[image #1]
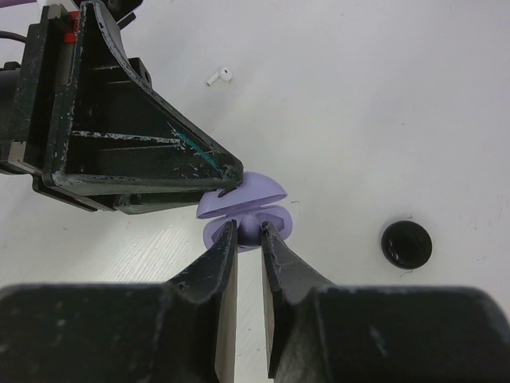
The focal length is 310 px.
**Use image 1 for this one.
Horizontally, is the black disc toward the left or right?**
right

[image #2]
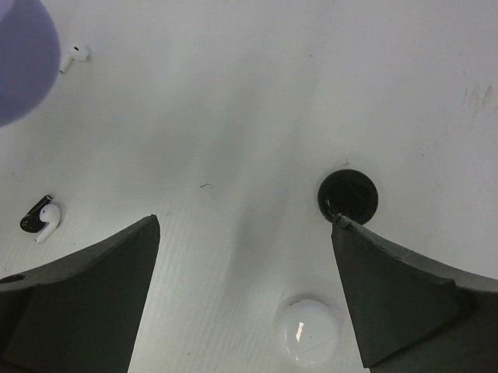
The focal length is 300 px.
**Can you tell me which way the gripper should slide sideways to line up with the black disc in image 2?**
right

